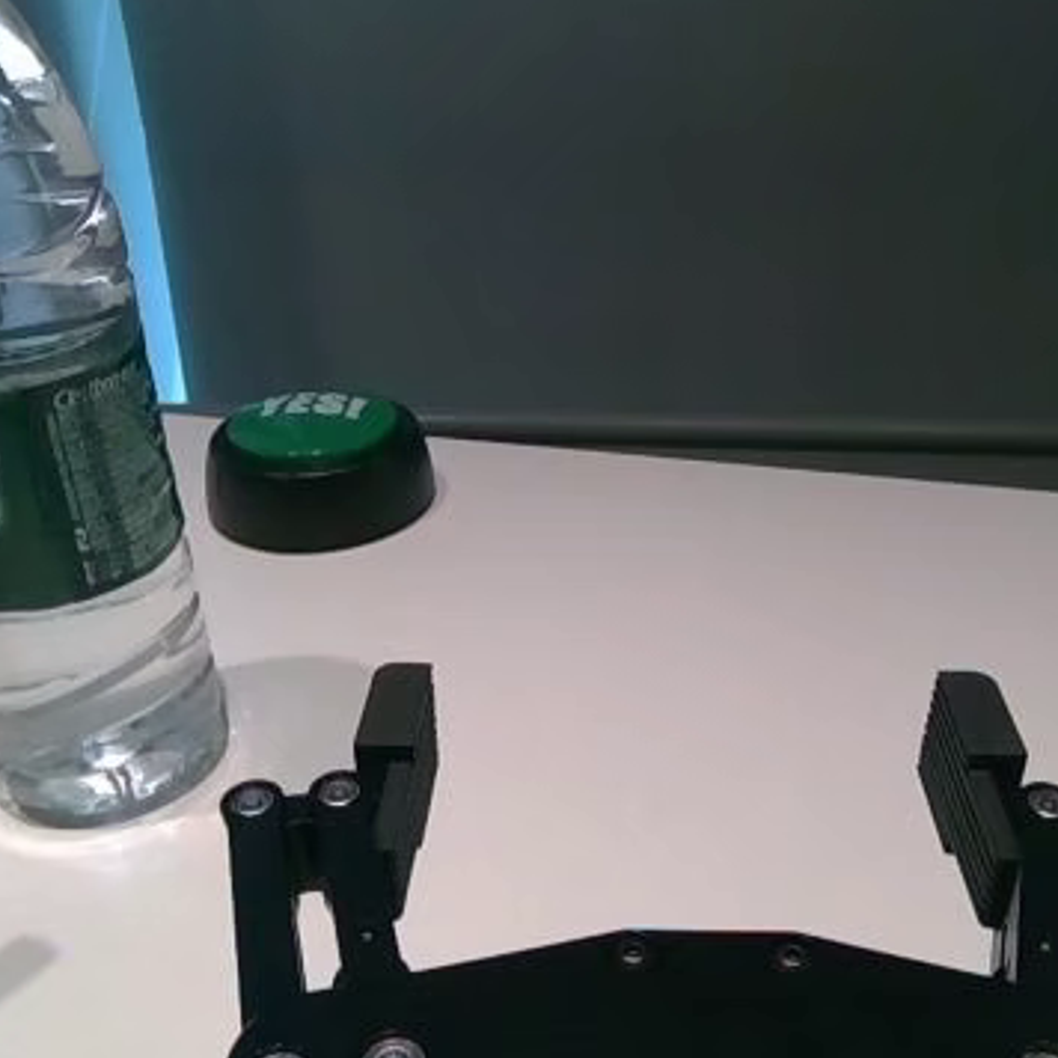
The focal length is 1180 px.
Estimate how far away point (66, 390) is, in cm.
25.1
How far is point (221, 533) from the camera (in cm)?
43.6
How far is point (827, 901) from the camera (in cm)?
28.0
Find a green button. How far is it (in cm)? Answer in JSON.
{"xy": [310, 426], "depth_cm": 42.8}
